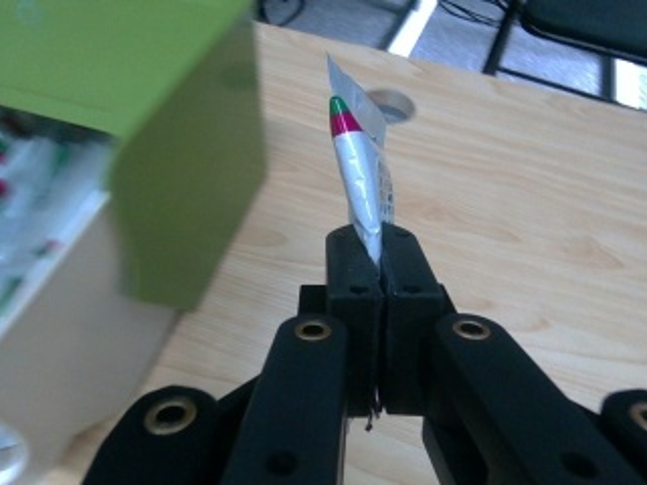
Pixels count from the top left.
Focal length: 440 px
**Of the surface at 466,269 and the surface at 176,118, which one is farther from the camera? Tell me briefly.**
Probably the surface at 466,269.

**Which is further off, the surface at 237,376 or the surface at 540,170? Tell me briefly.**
The surface at 540,170, it's more distant.

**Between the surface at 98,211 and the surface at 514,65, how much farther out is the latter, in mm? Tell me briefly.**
1283 mm, approximately.

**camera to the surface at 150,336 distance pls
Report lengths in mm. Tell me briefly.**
I'd say 222 mm.

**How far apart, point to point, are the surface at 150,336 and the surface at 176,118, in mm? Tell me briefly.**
approx 111 mm

